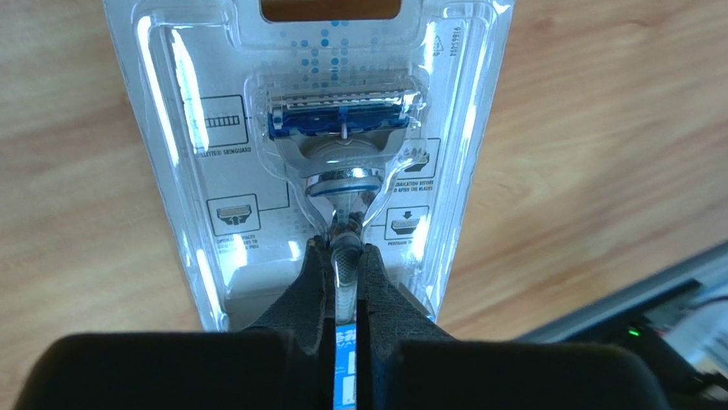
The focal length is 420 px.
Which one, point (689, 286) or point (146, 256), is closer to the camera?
point (146, 256)

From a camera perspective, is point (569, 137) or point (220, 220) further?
point (569, 137)

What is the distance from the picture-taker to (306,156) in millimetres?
124

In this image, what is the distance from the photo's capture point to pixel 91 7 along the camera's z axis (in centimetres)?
9.6

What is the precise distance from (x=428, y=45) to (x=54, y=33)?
3.88 inches

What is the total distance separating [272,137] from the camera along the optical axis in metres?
0.118

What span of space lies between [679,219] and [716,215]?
54 mm

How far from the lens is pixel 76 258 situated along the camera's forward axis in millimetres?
137

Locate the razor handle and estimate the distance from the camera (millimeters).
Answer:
[345, 249], 125 millimeters

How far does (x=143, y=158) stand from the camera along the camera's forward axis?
0.410ft

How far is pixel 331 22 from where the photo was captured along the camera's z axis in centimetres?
11.3

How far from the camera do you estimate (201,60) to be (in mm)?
108

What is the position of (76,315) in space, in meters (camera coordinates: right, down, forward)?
(-0.108, 0.041, 0.152)

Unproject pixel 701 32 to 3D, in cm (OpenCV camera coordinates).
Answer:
(15.5, -7.9, 19.3)

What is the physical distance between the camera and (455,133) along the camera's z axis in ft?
0.482

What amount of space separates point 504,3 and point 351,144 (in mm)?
66

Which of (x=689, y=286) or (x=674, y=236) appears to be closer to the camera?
(x=674, y=236)

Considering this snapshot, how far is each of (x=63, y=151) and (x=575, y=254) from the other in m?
0.294
